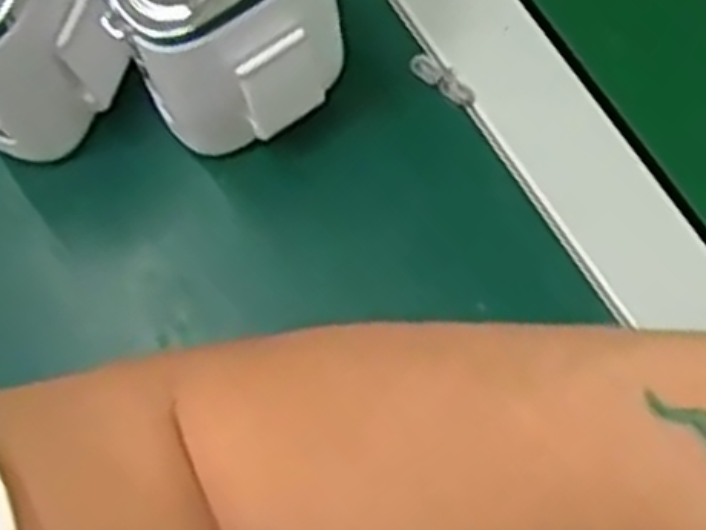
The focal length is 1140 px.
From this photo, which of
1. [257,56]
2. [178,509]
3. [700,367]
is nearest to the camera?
[700,367]

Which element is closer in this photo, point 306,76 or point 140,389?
point 140,389

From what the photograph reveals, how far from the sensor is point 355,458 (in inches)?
10.53

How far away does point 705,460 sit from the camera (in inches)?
8.05

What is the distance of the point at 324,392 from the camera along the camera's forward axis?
0.279 meters

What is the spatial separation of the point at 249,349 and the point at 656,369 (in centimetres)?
11.2

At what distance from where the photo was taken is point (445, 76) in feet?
1.335

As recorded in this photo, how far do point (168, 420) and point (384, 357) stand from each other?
5.6 centimetres

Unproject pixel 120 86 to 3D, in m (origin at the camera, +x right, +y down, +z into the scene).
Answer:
(-0.078, -0.060, 0.393)

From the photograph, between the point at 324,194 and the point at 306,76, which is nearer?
the point at 306,76

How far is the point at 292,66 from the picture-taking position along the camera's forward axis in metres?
0.367

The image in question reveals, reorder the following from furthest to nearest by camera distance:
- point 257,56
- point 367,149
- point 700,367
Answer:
point 367,149 → point 257,56 → point 700,367

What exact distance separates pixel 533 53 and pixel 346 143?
78mm

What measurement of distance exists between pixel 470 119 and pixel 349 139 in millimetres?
45

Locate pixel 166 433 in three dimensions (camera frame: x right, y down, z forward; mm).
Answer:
(-45, 41, 283)

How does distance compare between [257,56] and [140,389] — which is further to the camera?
[257,56]

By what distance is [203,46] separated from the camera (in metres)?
0.344

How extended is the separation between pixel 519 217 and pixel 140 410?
217 millimetres

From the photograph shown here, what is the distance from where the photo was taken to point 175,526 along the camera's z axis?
0.276m

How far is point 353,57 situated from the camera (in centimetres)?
40.0

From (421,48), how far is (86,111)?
119 mm

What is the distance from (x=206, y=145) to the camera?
1.308 ft

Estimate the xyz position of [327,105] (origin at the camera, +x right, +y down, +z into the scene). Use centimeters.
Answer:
(-0.9, -5.7, 40.6)
